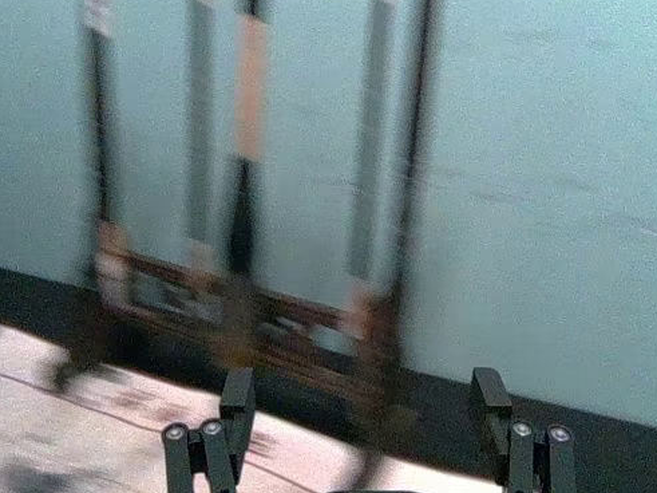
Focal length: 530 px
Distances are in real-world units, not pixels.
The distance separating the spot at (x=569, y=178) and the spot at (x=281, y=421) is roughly 11 inches.
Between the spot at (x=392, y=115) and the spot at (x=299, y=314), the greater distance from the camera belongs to the spot at (x=392, y=115).
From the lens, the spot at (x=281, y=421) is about 15 inches away.
